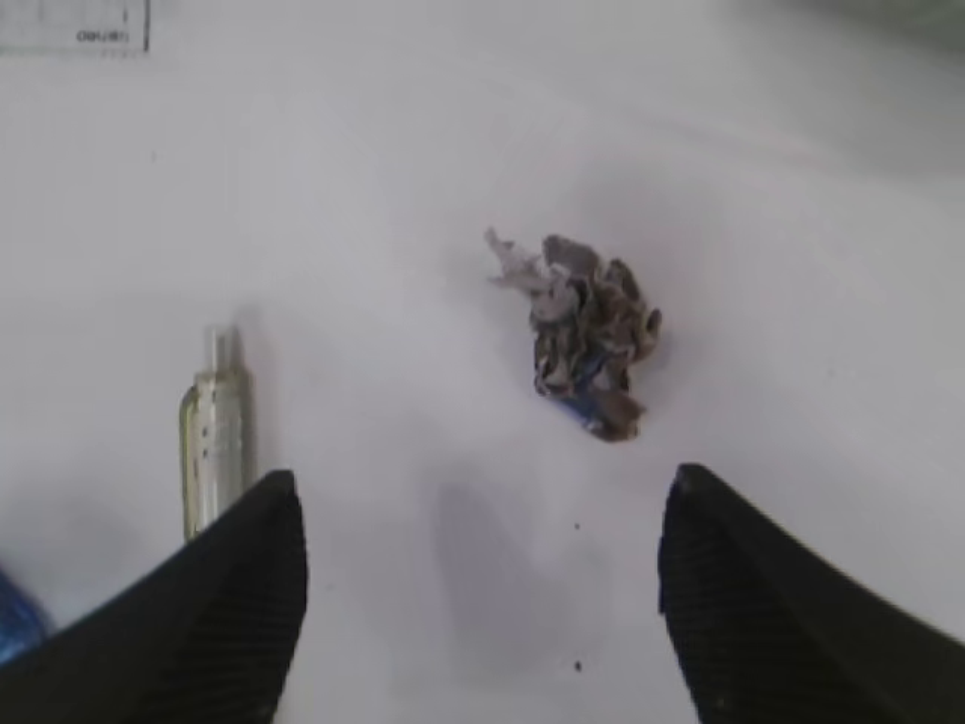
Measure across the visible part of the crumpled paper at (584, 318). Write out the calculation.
True size ≈ 5.0 cm
Opposite edges: (552, 235), (631, 436)
Size in the image = sqrt((631 - 552)^2 + (436 - 235)^2) = 216 px
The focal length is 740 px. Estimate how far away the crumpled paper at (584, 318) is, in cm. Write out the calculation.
Distance from the camera = focal length * true size / size in the image = 740 * 5.0 / 216 = 17.1 cm
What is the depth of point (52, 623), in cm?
19.2
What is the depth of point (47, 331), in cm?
18.9
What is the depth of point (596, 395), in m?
0.164
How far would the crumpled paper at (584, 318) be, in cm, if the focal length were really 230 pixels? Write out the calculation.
Distance from the camera = focal length * true size / size in the image = 230 * 5.0 / 216 = 5.3 cm
